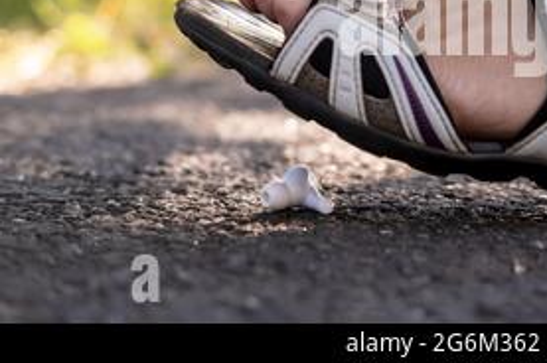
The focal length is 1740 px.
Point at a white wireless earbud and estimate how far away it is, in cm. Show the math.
Pixel: (295, 192)
Edges: (263, 190), (332, 204)
Apparent size = sqrt((332 - 263)^2 + (204 - 190)^2) = 70 px
Real size: about 2.8 cm
Depth = focal length * real size / apparent size = 1740 * 2.8 / 70 = 69.6 cm
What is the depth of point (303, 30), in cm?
66.7
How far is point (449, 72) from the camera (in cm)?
67.1
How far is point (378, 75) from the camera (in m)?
0.66
